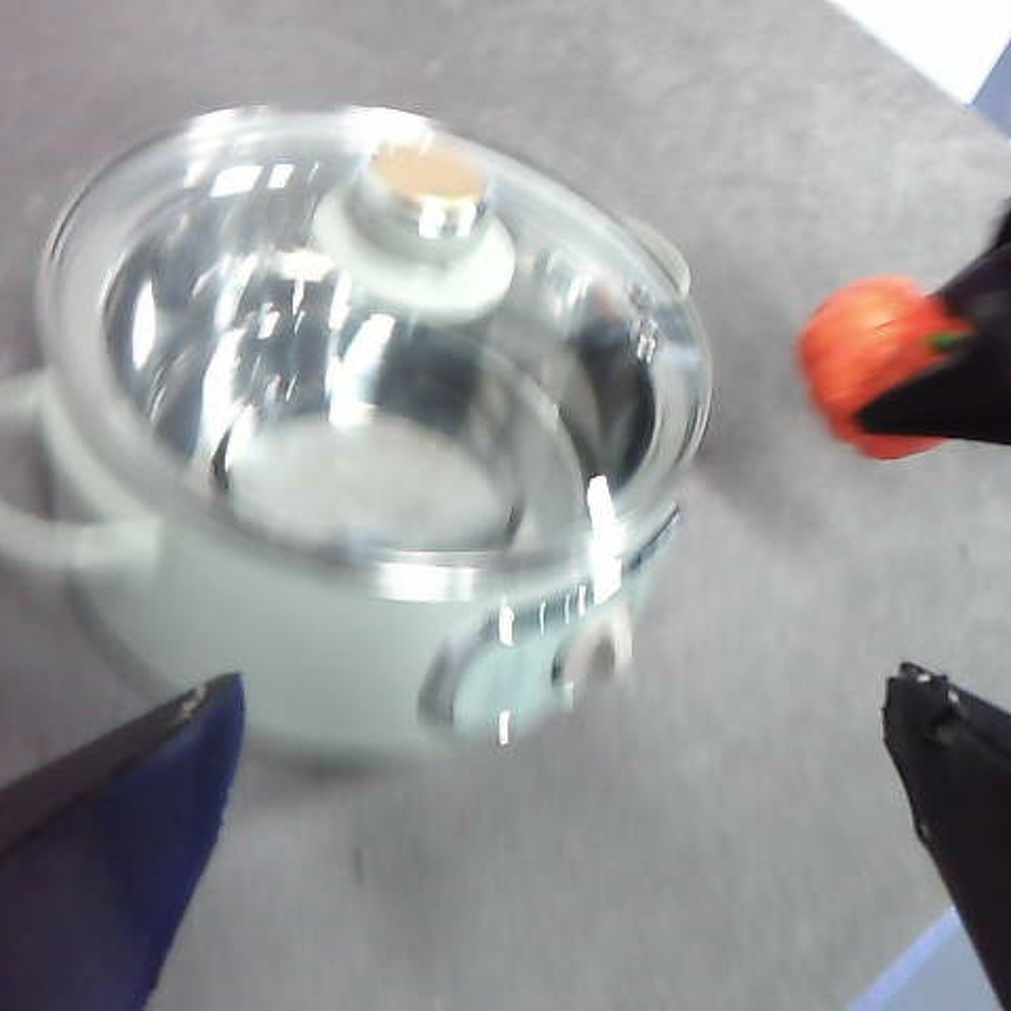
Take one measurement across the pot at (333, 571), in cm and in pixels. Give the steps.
Physical span ≈ 22.7 cm
Edge pixels: (36, 287), (647, 572)
Apparent span = √((647 − 36)² + (572 − 287)²) = 674 px
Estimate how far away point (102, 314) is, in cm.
32.7
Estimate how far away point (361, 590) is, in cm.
29.0
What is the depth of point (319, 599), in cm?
29.3
